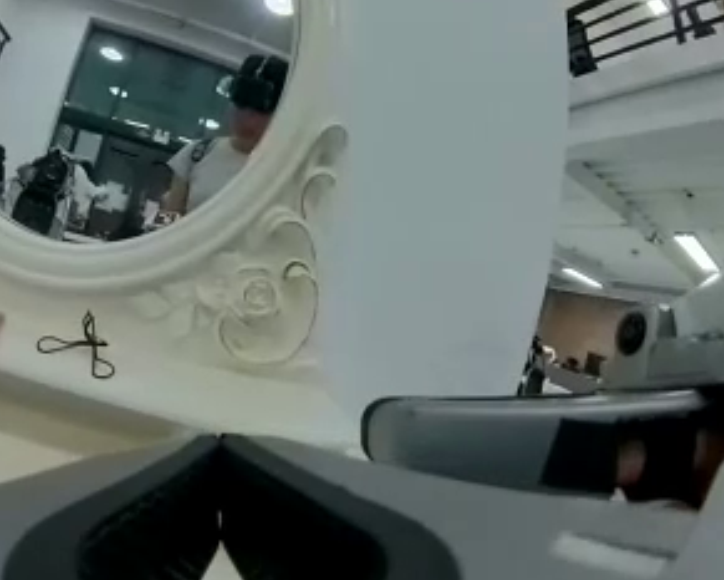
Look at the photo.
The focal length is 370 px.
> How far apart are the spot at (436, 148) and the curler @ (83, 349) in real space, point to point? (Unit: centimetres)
56 centimetres
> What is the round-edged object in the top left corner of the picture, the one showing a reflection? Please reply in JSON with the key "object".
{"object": "mirror"}
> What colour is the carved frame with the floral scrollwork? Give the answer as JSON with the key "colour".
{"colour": "cream"}
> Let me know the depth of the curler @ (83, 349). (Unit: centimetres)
29 centimetres
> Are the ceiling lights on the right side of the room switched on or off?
The ceiling lights are switched on.
